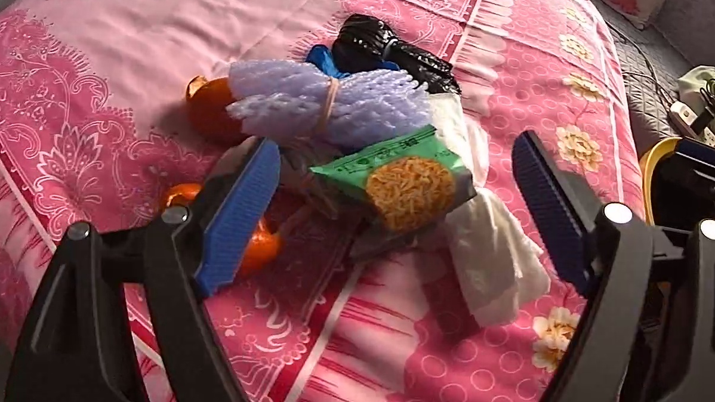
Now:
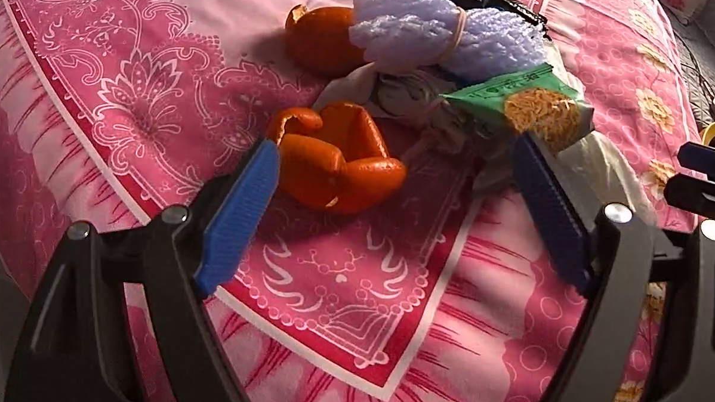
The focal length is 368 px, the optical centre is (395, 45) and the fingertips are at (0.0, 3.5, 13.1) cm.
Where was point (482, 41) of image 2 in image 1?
[354, 111]
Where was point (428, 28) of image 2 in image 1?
[296, 104]
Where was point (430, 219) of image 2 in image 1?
[312, 281]
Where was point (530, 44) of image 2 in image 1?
[411, 108]
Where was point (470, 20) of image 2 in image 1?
[342, 90]
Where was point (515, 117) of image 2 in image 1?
[377, 193]
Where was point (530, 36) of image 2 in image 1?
[412, 99]
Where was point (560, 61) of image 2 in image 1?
[461, 112]
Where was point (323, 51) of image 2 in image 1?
[217, 122]
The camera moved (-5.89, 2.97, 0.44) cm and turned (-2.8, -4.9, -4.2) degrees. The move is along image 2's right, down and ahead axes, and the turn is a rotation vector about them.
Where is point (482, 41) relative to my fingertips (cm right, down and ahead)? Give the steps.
In image 1: (354, 111)
Lens distortion: small
Corrected for the turn = (354, 111) rotated by (2.8, 4.9, 4.2) degrees = (382, 90)
Disparity in x = 382 - 482 = -100 px
Pixels from centre = 382 - 395 = -13 px
Depth = (focal length * move right - pixels from centre * move ahead) / disparity = (368 * (-5.89) - (-13) * 0.44) / (-100) = (-2167.52 - (-5.72)) / (-100) = -2161.8 / (-100) = 21.6 cm
Right of the camera = (x - centre x) * depth / focal length = (482 - 395) * 21.6 / 368 = 5.1 cm
Down from the camera = (y - centre y) * depth / focal length = (41 - 45) * 21.6 / 368 = -0.2 cm
From the fingertips = (right, down, depth) - fingertips = (5.1, -0.2, 21.6) - (0.0, 3.5, 13.1) = (5.1, -3.7, 8.5) cm
Would the fingertips close on that exact spot? no
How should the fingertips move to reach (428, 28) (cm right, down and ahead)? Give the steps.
In image 1: (296, 104)
Lens distortion: small
Corrected for the turn = (296, 104) rotated by (2.8, 4.9, 4.2) degrees = (326, 79)
Disparity in x = 326 - 428 = -102 px
Pixels from centre = 326 - 395 = -69 px
Depth = (focal length * move right - pixels from centre * move ahead) / disparity = (368 * (-5.89) - (-69) * 0.44) / (-102) = (-2167.52 - (-30.36)) / (-102) = -2137.16 / (-102) = 21.0 cm
Right of the camera = (x - centre x) * depth / focal length = (428 - 395) * 21.0 / 368 = 1.9 cm
Down from the camera = (y - centre y) * depth / focal length = (28 - 45) * 21.0 / 368 = -1.0 cm
From the fingertips = (right, down, depth) - fingertips = (1.9, -1.0, 21.0) - (0.0, 3.5, 13.1) = (1.9, -4.5, 7.9) cm
Would the fingertips close on that exact spot? no
